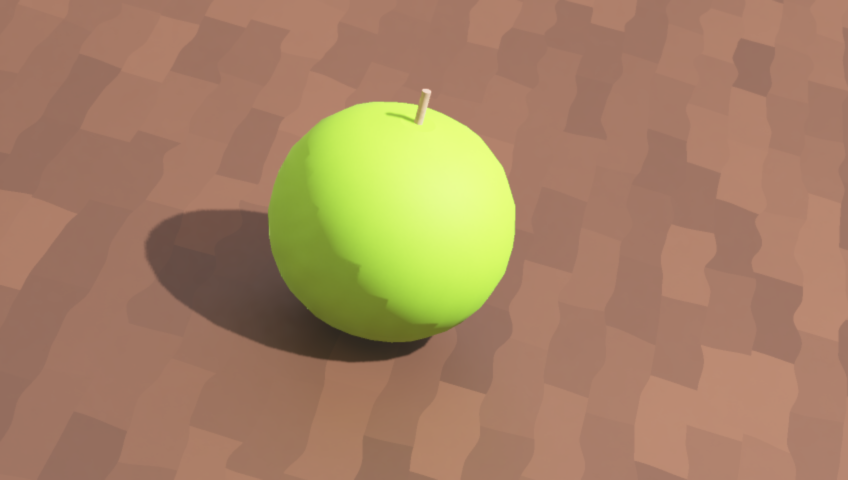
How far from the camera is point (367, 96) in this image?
2.613ft

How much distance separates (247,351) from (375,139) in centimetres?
6.9

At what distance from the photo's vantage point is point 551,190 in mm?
769

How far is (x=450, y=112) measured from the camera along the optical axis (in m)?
0.80

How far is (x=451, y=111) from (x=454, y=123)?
5.93 inches

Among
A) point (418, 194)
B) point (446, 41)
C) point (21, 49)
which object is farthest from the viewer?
point (446, 41)

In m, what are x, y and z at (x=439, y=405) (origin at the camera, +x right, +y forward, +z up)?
(0.004, 0.643, -0.046)

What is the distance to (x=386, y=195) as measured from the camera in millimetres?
624

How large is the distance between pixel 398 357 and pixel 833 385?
14.0cm

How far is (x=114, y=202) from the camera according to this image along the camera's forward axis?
0.69m

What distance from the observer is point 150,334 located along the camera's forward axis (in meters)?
0.64

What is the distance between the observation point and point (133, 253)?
2.207ft

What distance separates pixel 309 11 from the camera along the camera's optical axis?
0.84m

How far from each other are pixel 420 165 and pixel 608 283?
117 mm

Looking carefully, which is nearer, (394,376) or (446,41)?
(394,376)

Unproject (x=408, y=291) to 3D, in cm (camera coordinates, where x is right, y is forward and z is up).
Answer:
(-0.4, 63.0, -1.4)

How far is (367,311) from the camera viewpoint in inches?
24.99

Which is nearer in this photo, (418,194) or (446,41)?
(418,194)

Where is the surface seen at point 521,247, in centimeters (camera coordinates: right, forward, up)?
(3.1, 73.1, -0.2)

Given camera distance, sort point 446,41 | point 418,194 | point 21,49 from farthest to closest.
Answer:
point 446,41 → point 21,49 → point 418,194

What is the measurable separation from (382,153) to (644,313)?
12.4cm

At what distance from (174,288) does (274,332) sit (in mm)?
32

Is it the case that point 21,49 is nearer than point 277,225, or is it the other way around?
point 277,225
